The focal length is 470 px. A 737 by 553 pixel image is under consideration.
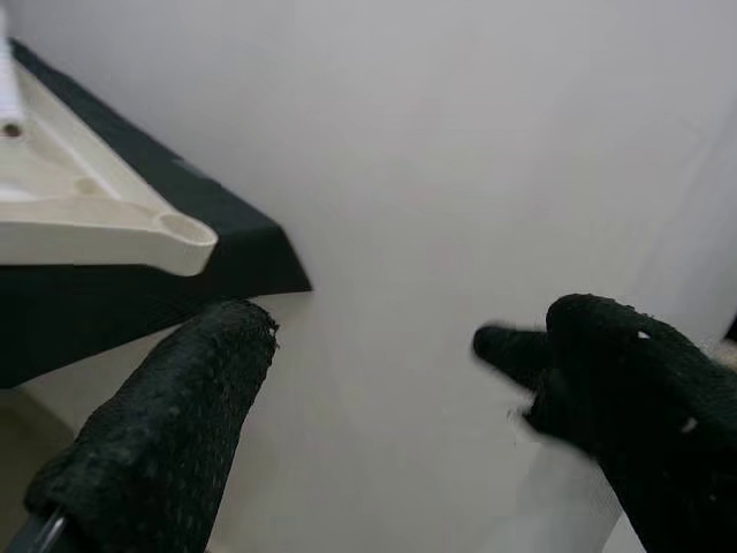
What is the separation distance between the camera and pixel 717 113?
51.6 centimetres

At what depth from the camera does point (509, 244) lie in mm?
604

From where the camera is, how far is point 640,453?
69mm

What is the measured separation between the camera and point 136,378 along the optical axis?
67mm

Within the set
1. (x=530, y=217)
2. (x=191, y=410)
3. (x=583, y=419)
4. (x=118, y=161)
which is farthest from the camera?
(x=530, y=217)

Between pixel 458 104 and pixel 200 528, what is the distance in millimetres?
601

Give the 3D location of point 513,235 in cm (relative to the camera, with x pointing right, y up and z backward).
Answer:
(18.5, 5.2, -60.1)

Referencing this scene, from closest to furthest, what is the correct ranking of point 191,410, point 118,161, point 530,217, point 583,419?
point 191,410, point 583,419, point 118,161, point 530,217

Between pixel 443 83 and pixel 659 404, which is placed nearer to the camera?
pixel 659 404

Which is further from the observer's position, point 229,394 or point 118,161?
point 118,161

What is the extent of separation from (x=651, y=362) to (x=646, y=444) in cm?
1.2

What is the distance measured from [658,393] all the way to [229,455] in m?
0.067

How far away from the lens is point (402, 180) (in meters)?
0.630

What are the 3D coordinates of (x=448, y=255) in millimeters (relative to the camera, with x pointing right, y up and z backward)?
(106, 28, -629)

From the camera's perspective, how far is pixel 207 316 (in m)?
0.085

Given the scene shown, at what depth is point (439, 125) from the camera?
604mm

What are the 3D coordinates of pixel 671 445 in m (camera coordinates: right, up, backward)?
(0.042, -0.023, -0.063)

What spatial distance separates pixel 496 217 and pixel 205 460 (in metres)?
0.577

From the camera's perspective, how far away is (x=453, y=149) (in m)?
0.604

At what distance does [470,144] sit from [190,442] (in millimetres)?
587

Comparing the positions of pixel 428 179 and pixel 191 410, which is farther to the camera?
pixel 428 179

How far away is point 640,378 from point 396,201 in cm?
58.0

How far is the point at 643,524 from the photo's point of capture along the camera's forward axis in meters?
0.069
